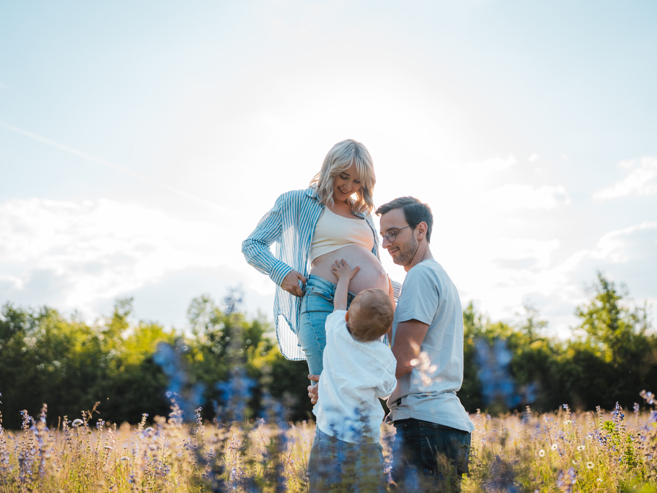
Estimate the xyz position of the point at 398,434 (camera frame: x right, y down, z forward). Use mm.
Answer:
(409, 1097, 2771)

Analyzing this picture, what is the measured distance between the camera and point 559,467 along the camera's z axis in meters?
3.88

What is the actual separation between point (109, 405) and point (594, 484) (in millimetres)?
21663

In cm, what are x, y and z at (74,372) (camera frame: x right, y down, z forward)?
(-1247, 615, 2298)

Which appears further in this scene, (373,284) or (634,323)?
(634,323)

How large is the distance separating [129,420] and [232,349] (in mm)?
21879

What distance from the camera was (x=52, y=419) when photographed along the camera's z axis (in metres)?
21.7

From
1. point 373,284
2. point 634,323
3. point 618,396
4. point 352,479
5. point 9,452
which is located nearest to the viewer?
point 352,479

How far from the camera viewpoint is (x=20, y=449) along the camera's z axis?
144 inches

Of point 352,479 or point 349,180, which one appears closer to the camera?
point 352,479

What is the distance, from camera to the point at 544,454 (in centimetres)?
432

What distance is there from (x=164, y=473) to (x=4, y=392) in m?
26.5

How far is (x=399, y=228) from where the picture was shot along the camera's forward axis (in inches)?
125

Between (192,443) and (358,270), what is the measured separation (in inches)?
64.9

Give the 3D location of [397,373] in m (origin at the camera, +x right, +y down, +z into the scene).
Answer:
(0.41, 0.75, 2.79)

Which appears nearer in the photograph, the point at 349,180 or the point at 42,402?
the point at 349,180

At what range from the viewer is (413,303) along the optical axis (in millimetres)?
2768

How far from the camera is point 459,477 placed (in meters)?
2.51

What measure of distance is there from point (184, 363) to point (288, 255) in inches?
53.6

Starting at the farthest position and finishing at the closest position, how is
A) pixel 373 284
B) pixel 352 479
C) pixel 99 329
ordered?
pixel 99 329, pixel 373 284, pixel 352 479

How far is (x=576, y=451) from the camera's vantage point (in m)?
4.37

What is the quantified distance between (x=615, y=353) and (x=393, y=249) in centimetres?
1799

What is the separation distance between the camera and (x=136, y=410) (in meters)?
20.9
